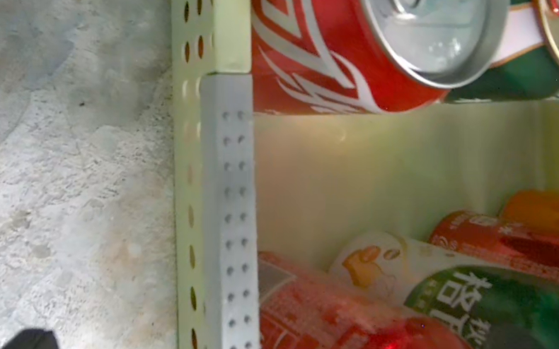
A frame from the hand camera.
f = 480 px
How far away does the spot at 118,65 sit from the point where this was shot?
18.7 cm

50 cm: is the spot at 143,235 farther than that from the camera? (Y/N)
N

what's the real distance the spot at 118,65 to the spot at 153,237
6.8 cm

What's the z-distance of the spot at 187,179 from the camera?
19.0 cm

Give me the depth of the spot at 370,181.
25.7 cm

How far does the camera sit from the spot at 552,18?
14.2 cm

